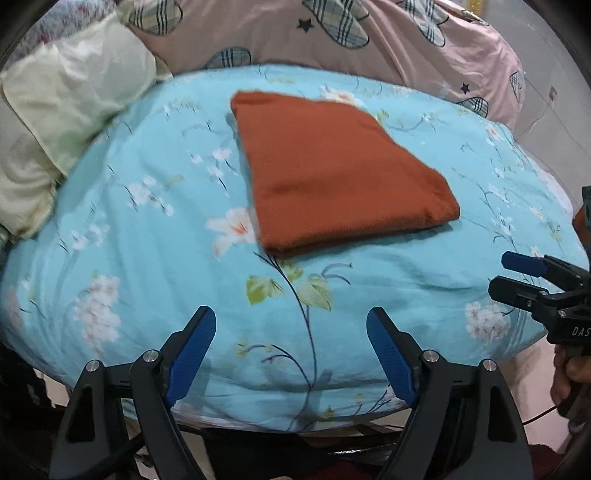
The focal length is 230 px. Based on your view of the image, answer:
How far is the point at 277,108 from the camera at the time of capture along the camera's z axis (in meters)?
0.315

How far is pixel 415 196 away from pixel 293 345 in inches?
8.03

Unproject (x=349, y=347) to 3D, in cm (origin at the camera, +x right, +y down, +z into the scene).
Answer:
(4.5, 7.7, 15.9)

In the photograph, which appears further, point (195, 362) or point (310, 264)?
point (310, 264)

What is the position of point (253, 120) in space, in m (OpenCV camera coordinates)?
(-0.051, -0.177, 0.280)

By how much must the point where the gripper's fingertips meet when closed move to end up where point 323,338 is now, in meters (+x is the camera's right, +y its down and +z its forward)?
(0.025, 0.034, 0.030)

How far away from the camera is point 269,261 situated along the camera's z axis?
0.623 ft

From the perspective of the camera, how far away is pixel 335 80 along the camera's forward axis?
46.5cm

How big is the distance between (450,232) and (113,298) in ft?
1.207

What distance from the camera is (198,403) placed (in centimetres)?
13.8

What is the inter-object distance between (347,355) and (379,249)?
0.103 meters

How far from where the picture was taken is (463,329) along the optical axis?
166 millimetres

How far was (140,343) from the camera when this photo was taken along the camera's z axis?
5.49 inches

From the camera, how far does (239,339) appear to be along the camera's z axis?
0.155 m

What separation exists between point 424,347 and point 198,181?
29.4 centimetres

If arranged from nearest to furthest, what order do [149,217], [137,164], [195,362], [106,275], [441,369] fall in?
[441,369] < [195,362] < [106,275] < [149,217] < [137,164]

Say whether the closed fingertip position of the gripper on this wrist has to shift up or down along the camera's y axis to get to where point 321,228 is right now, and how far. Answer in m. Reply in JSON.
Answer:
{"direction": "up", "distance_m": 0.050}

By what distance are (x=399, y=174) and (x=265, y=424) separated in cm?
29.8

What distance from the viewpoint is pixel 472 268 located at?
0.642 ft

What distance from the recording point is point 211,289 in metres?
0.171

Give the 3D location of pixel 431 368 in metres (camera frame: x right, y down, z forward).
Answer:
(0.050, 0.044, 0.062)

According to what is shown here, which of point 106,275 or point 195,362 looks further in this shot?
point 106,275

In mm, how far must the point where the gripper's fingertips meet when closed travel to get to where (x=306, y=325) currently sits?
43

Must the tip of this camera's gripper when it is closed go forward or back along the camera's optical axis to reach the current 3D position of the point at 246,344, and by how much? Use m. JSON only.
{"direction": "forward", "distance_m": 0.023}

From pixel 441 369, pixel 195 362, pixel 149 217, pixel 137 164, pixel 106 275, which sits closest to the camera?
pixel 441 369

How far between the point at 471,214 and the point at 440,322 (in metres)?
0.179
